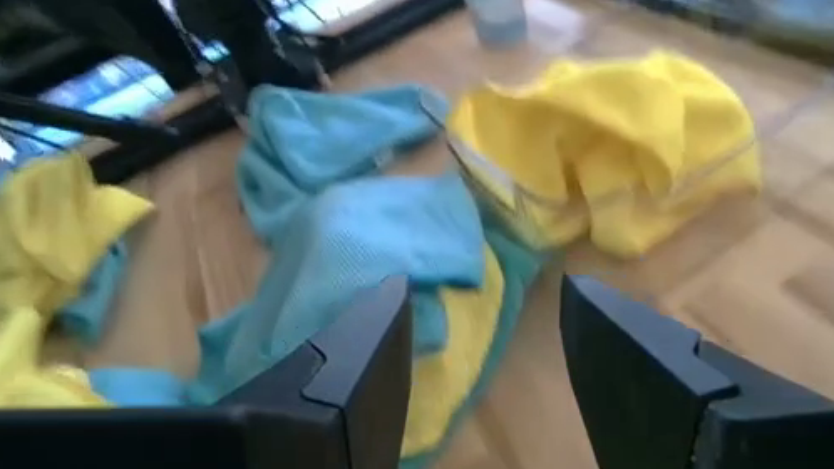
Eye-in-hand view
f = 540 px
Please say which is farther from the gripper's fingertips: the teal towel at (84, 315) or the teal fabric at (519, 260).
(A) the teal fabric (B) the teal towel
B
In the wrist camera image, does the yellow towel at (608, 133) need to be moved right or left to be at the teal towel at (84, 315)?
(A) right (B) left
B
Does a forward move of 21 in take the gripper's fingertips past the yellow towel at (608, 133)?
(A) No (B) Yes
B
